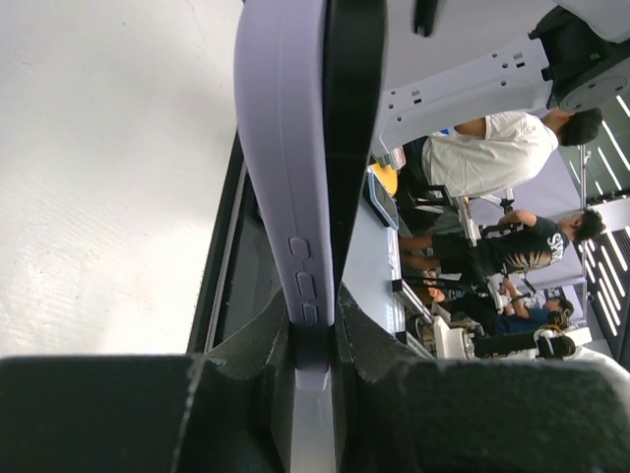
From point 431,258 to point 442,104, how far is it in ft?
10.953

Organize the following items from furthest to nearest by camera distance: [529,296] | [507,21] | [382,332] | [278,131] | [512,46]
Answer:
1. [529,296]
2. [507,21]
3. [512,46]
4. [382,332]
5. [278,131]

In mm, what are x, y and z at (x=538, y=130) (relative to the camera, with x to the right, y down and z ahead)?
(1113, -562, 1918)

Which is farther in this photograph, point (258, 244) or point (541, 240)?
point (541, 240)

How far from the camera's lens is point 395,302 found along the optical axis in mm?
902

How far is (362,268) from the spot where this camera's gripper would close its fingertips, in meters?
0.613

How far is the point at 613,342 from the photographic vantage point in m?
3.985

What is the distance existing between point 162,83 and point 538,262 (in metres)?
3.354

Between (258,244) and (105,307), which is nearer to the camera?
(105,307)

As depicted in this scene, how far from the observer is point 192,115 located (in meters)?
0.412

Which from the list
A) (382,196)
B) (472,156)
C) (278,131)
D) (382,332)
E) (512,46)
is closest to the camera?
(278,131)

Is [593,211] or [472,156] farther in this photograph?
[593,211]

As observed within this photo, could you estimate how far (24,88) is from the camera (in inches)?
10.22

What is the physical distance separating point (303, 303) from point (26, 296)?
22.1cm

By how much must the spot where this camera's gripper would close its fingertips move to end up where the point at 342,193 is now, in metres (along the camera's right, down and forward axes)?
(0.006, -0.026, -0.083)

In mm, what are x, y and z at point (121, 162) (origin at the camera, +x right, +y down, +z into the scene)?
(-161, -67, 317)

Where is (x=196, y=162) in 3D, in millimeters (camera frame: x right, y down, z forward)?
(-125, -84, 401)

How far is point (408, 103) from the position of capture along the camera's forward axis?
0.428m

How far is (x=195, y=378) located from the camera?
0.122 ft

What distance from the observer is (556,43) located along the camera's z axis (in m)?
0.377

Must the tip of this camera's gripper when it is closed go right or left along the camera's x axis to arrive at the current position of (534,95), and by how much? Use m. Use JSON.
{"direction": "right", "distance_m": 0.222}

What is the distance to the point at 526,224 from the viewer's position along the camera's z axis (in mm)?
3084

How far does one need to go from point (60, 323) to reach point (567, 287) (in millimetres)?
4826

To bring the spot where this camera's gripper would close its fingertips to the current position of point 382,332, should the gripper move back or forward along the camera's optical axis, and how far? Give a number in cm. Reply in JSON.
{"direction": "back", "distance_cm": 5.7}

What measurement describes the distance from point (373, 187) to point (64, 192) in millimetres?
686

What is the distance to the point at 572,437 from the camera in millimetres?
30

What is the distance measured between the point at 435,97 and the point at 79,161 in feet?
1.136
